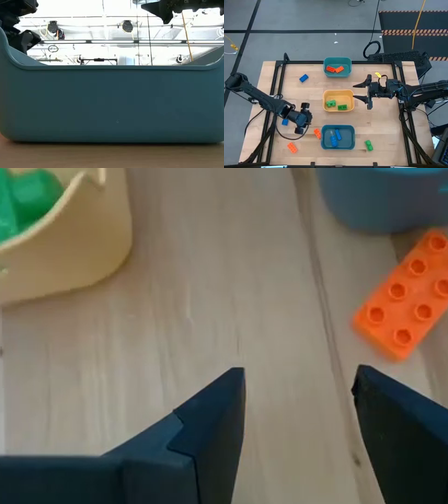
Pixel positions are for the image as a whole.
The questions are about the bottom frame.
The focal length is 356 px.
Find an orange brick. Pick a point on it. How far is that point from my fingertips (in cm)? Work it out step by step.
Where the fingertips would meet: at (300, 387), depth ≈ 11.0 cm
Orange brick: at (417, 295), depth ≈ 18.0 cm
Ahead = object depth - fingertip depth = 18.0 - 11.0 = 7.0 cm
Right of the fingertips ≈ 6.6 cm
Down from the fingertips ≈ -3.4 cm
Total distance = √(ahead² + right² + down²) = √(7.0² + 6.6² + (-3.4)²) = 10.2 cm
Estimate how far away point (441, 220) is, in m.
0.186
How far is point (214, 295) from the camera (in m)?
0.202
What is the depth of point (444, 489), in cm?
6.2
